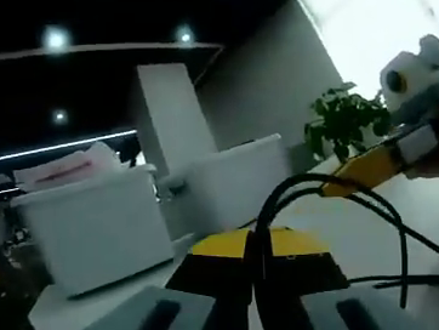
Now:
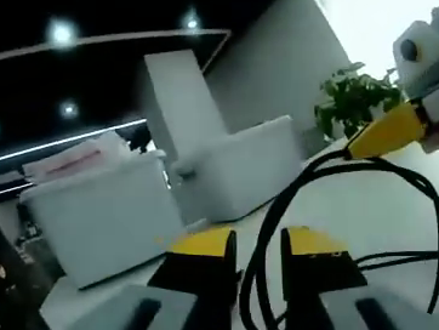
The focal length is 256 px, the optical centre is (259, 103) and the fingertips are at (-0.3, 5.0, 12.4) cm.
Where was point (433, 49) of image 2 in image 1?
[418, 80]
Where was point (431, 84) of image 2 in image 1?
[414, 115]
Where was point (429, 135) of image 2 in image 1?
[407, 170]
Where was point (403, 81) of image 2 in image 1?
[389, 108]
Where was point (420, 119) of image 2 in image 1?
[393, 161]
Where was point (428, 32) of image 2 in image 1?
[414, 64]
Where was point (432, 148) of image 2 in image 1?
[414, 176]
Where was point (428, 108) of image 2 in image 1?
[403, 149]
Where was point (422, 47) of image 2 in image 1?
[407, 79]
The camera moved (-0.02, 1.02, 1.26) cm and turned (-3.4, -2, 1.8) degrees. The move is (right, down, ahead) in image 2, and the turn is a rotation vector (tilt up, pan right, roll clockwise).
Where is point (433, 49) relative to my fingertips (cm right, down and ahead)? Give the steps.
Match in image 1: (418, 80)
Lens distortion: too large to triangulate
Depth by eye ≈ 19.2 cm
Right of the camera ≈ 15.9 cm
Down from the camera ≈ -5.0 cm
From the fingertips = (right, down, depth) - fingertips = (15.9, -5.0, 19.2) - (-0.3, 5.0, 12.4) = (16.2, -10.0, 6.8) cm
If I closed now, would that point be between the fingertips? no
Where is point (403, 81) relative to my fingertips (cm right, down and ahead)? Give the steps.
Match in image 1: (389, 108)
Lens distortion: too large to triangulate
Depth by eye ≈ 23.3 cm
Right of the camera ≈ 14.7 cm
Down from the camera ≈ -2.3 cm
From the fingertips = (right, down, depth) - fingertips = (14.7, -2.3, 23.3) - (-0.3, 5.0, 12.4) = (15.0, -7.3, 10.9) cm
If I closed now, would that point be between the fingertips? no
